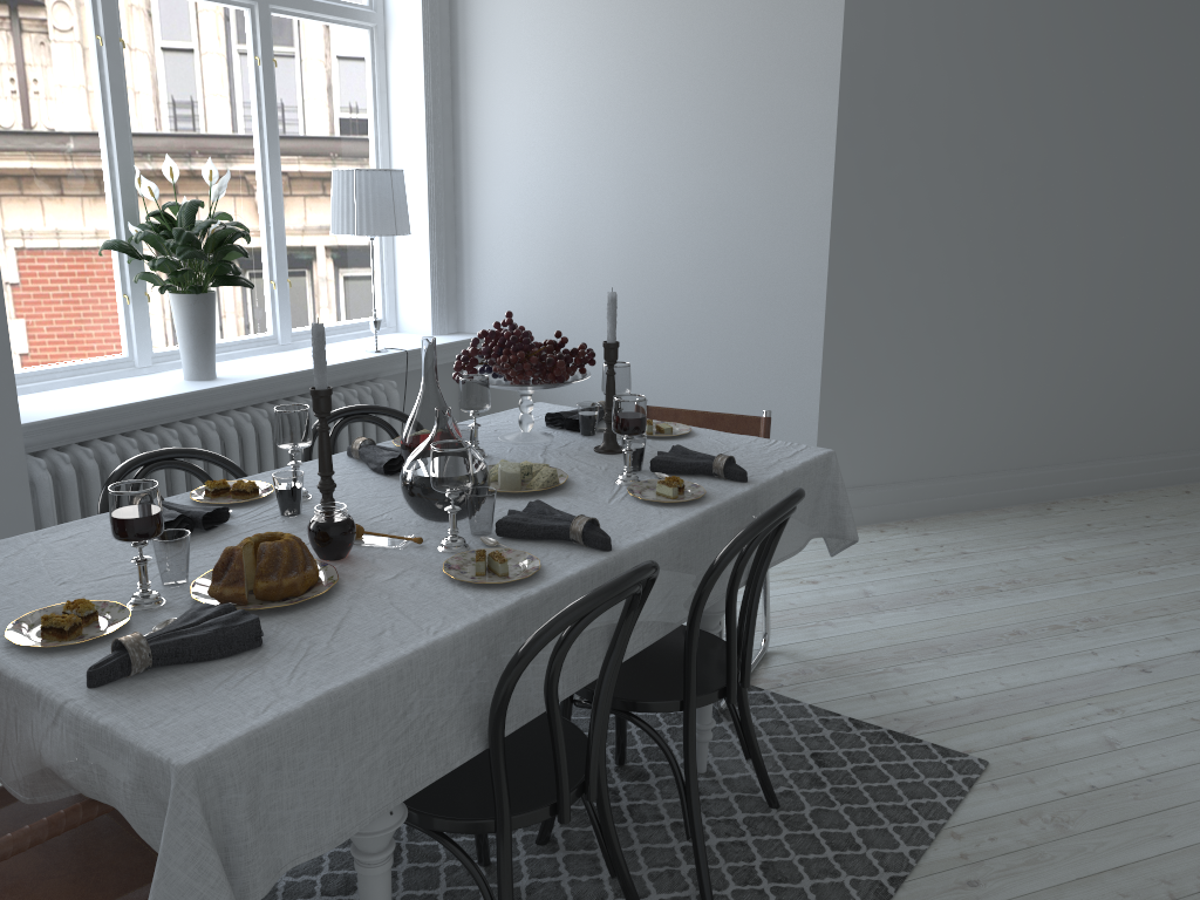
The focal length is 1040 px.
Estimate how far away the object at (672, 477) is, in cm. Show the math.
Opposite edges: (653, 476), (686, 479)
True size ≈ 8.0 cm
Apparent size = √((686 − 653)² + (479 − 476)²) = 33 px
Distance from the camera = focal length × true size / apparent size = 1040 × 8.0 / 33 = 252.1 cm
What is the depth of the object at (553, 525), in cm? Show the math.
Opposite edges: (495, 523), (610, 539)
True size ≈ 24.2 cm
Apparent size = √((610 − 495)² + (539 − 523)²) = 116 px
Distance from the camera = focal length × true size / apparent size = 1040 × 24.2 / 116 = 217.0 cm
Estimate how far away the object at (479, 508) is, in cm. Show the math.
Opposite edges: (482, 485), (478, 537)
True size ≈ 10.7 cm
Apparent size = √((482 − 478)² + (537 − 485)²) = 52 px
Distance from the camera = focal length × true size / apparent size = 1040 × 10.7 / 52 = 214.0 cm
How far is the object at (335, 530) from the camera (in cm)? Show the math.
Opposite edges: (334, 500), (334, 560)
True size ≈ 11.7 cm
Apparent size = 560 − 500 = 60 px
Distance from the camera = focal length × true size / apparent size = 1040 × 11.7 / 60 = 202.8 cm
